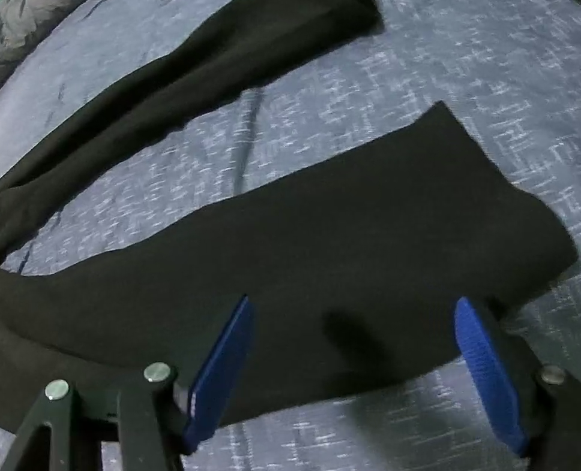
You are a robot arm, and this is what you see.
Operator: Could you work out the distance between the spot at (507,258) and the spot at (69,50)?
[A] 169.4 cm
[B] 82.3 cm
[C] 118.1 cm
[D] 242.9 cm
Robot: B
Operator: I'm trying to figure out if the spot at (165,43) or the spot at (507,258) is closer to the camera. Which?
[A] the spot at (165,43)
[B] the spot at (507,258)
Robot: B
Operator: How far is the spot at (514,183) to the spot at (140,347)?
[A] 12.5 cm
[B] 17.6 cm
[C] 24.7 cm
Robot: C
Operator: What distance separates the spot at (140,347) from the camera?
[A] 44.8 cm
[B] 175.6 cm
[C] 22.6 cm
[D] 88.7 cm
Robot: C
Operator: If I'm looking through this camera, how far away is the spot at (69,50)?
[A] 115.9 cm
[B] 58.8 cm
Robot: B
